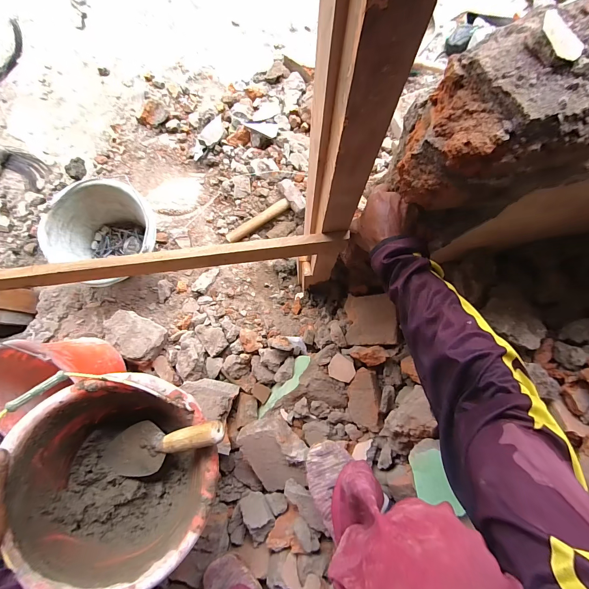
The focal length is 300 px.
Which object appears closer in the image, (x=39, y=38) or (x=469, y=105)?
(x=469, y=105)

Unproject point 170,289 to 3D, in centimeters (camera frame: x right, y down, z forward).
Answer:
(-34.5, -1.1, 82.5)

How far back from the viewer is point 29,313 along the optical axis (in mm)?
849

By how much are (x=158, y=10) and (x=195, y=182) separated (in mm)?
1030

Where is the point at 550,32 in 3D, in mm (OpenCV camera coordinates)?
(211, -215, 253)

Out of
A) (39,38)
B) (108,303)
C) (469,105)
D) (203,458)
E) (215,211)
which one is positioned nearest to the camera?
(469,105)

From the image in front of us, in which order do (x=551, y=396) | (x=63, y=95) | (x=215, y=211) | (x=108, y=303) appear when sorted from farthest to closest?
(x=63, y=95) → (x=215, y=211) → (x=108, y=303) → (x=551, y=396)

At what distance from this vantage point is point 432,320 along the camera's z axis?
13.74 inches

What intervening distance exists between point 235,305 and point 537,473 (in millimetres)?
693

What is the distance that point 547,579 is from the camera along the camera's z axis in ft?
0.574

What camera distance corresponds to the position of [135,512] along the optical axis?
52.6 centimetres

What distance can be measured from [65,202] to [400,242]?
789mm

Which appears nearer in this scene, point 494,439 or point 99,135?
point 494,439

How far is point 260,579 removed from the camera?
0.595m

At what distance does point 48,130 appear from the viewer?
3.357 ft

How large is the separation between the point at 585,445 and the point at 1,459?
77.8 cm

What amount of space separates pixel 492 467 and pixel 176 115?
120.0cm

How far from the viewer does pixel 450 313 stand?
0.340 meters

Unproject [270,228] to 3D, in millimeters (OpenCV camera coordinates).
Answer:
(-74, -196, 906)

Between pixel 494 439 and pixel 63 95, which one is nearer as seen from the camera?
pixel 494 439

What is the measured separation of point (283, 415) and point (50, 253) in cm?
68.7

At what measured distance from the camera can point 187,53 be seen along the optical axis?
3.620 ft

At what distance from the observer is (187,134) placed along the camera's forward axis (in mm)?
1003
